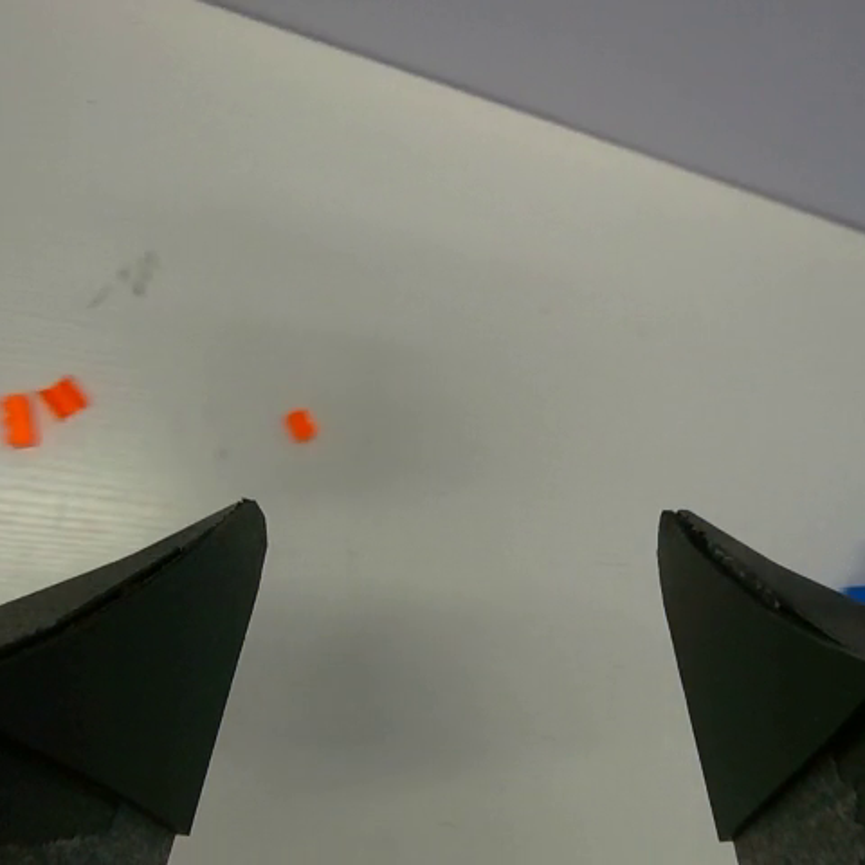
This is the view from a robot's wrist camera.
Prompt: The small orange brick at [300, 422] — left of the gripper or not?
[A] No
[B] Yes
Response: B

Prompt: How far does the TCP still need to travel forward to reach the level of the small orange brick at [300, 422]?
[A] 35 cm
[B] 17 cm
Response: B

